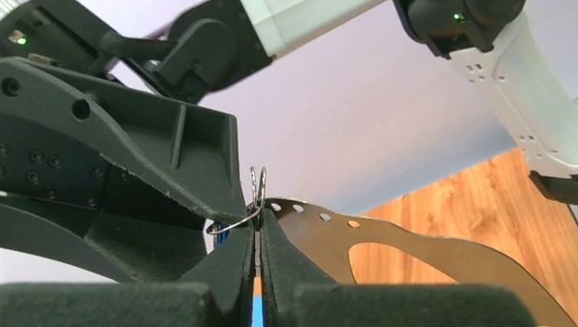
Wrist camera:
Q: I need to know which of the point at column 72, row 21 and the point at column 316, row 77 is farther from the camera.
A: the point at column 316, row 77
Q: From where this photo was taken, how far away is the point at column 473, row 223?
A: 27.1 inches
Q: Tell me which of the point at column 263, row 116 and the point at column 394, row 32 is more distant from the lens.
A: the point at column 263, row 116
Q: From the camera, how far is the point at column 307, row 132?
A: 35.4 inches
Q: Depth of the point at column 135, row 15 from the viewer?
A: 31.4 inches
